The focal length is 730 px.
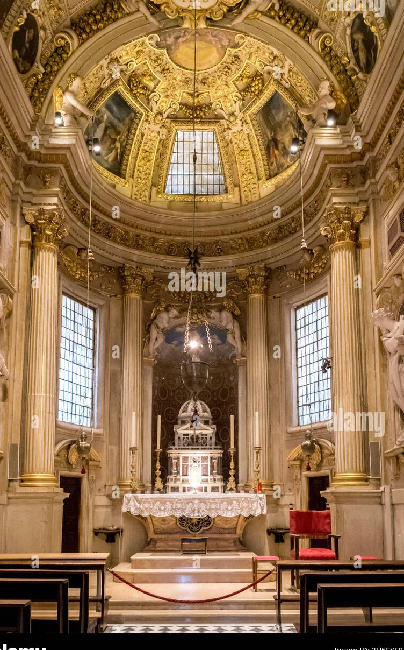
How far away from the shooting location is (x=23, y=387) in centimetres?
1377

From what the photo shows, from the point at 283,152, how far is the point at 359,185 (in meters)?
3.53

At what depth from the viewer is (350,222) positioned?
14.4 meters

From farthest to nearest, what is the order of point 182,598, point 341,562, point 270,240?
point 270,240, point 182,598, point 341,562

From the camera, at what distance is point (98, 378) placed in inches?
679

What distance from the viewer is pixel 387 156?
43.6 feet

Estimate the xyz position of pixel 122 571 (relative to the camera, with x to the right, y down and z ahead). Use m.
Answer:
(-1.38, 4.24, 12.71)

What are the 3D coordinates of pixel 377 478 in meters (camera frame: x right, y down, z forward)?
(3.14, 2.73, 13.18)

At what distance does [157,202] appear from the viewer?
19.0m

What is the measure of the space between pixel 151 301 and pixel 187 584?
7908 millimetres

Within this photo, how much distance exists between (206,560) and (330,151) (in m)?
8.24

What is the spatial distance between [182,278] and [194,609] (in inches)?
391

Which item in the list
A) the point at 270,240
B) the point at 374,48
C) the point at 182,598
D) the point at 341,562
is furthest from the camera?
the point at 270,240

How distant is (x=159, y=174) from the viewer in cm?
1900

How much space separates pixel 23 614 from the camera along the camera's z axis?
5.27 metres

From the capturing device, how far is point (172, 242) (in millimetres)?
18358

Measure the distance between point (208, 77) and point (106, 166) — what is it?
327cm

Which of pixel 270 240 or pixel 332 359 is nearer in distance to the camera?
pixel 332 359

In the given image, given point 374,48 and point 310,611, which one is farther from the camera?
point 374,48

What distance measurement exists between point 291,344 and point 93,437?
514 centimetres

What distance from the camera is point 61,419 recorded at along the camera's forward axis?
627 inches

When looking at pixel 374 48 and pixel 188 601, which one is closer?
pixel 188 601
